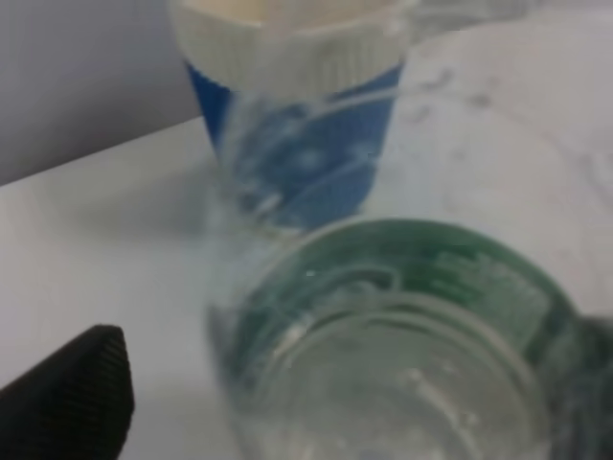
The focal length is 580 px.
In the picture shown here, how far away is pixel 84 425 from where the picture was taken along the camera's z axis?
0.108 metres

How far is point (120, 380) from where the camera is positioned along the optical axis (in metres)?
0.124

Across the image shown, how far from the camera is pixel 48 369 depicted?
0.335 feet

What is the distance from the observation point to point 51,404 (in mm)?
97

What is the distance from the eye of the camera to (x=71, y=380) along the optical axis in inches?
4.07

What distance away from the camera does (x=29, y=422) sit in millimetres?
91
